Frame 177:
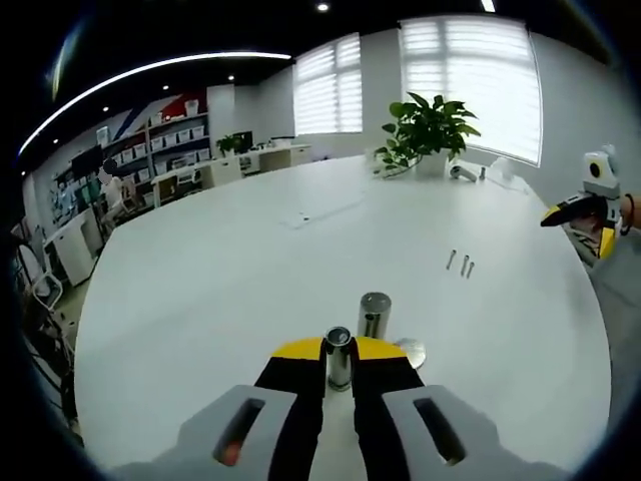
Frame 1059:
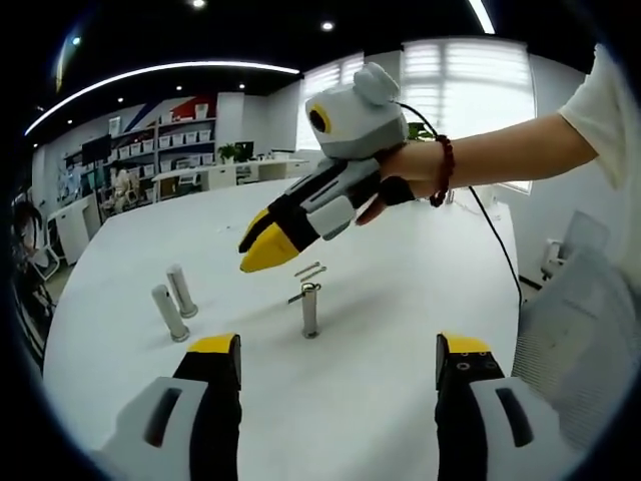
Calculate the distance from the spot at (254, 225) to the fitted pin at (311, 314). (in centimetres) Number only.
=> 10
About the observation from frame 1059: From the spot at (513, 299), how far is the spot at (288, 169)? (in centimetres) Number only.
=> 323
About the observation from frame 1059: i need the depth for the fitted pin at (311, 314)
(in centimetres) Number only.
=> 20
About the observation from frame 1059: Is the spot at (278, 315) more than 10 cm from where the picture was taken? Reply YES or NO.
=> YES
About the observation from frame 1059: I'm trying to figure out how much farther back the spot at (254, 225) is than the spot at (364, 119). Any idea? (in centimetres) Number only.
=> 5
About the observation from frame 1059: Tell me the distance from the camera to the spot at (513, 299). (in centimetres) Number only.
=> 26
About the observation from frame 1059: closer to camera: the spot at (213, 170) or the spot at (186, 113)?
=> spot at (213, 170)
